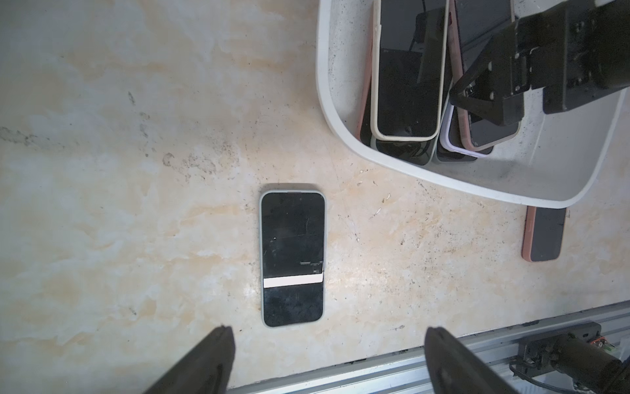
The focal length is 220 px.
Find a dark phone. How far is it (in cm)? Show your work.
Location: (292, 211)
Opposite edges: (292, 191), (292, 323)
Span in the image = 323 - 191 = 132 px
True span ≈ 14.3 cm
Distance = focal length × true span / span in the image = 220 × 14.3 / 132 = 23.8 cm
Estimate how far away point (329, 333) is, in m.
0.28
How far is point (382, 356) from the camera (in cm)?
30.3
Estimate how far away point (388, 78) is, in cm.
21.3
